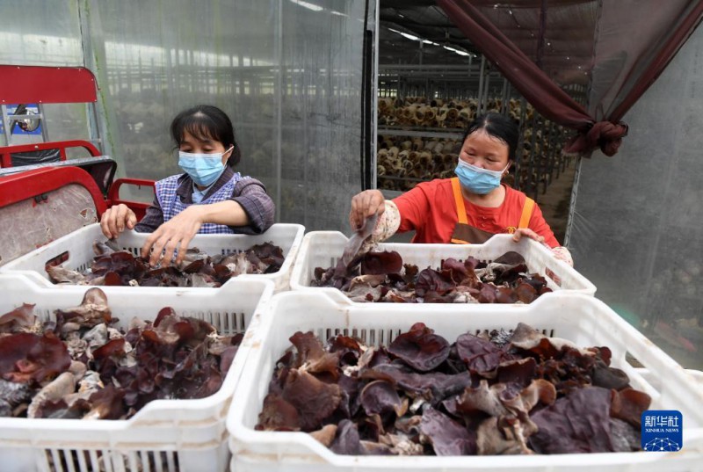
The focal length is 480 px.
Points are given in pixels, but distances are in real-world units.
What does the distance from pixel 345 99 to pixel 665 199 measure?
2806mm

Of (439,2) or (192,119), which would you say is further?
(439,2)

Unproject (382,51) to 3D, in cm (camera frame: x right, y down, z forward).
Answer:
(69, -405, 1048)

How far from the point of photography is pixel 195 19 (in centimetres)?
495

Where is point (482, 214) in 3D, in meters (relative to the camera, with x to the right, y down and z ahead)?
(0.67, -0.11, 2.44)

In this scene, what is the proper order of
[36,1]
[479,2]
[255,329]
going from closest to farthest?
1. [255,329]
2. [479,2]
3. [36,1]

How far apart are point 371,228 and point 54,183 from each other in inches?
57.5

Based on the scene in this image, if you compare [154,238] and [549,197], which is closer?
[154,238]

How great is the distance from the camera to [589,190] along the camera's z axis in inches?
162

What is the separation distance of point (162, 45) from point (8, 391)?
4.88 m

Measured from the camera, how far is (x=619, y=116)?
3582mm

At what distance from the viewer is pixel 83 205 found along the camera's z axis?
2385mm

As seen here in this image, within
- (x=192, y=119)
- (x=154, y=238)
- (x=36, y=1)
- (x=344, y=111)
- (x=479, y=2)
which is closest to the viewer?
(x=154, y=238)

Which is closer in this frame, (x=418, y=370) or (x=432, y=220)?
(x=418, y=370)

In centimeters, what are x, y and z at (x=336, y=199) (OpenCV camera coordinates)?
(-16, -37, 487)

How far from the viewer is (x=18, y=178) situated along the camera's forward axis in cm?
191

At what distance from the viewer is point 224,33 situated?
489 cm

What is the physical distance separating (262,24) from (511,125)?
3238mm

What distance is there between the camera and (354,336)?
145cm

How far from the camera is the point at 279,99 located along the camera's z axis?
16.0ft

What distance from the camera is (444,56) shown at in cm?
1229

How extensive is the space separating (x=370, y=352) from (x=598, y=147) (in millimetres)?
3199

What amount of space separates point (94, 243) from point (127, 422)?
1.44 metres
